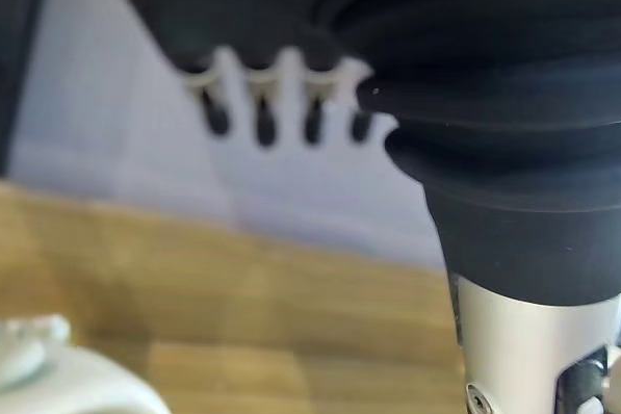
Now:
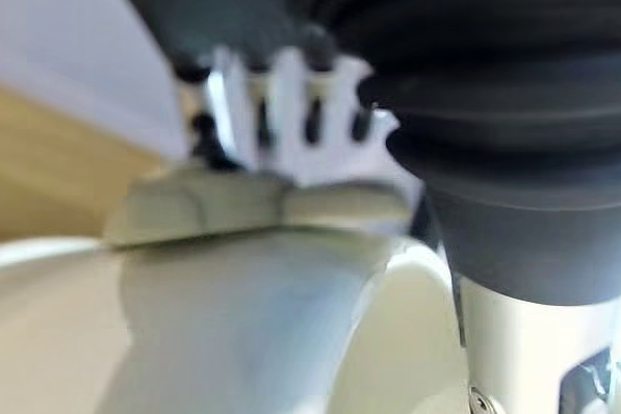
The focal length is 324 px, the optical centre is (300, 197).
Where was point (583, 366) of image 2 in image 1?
moved
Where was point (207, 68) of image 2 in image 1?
on the gripper
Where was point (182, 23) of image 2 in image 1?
on the gripper
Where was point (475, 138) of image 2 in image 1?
on the gripper
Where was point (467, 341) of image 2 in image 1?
on the gripper
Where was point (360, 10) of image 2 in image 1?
on the gripper
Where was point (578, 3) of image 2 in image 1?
on the gripper
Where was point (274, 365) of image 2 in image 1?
out of view
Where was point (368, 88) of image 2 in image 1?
on the gripper
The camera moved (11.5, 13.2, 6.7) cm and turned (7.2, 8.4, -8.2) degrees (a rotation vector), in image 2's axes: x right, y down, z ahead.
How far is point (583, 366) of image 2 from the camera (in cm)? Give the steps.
In image 1: it moved, so can't triangulate
Depth ≈ 8.7 cm
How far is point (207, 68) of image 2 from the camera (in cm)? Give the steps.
In image 1: it moves with the camera, so can't triangulate
Depth ≈ 11.5 cm
